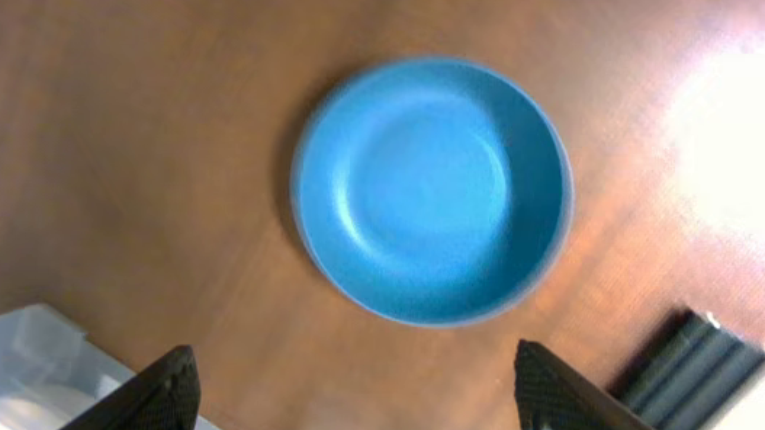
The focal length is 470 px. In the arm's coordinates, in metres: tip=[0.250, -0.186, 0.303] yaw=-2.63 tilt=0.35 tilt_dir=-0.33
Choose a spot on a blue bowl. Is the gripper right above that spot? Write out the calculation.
Blue bowl: at (431, 179)
Spot straight below the gripper: (436, 180)
Error right in the image ≈ -0.004 m
Error up in the image ≈ 0.000 m
Image right, in the arm's axes = (cos(yaw), sin(yaw)) = (cos(-2.63), sin(-2.63)) = (-0.872, -0.490)
Image up, in the arm's axes = (-sin(yaw), cos(yaw)) = (0.490, -0.872)
Move = error right * image right + error up * image up = -0.004 * (-0.872, -0.490) + 0.000 * (0.490, -0.872) = (0.003, 0.002) m
Target = tip + move = (0.250, -0.186) + (0.003, 0.002) = (0.253, -0.184) m
Distance to move = sqrt(0.003^2 + 0.002^2) = 0.004 m
Lined up (within 0.02 m)? 0.004 < 0.02, so yes
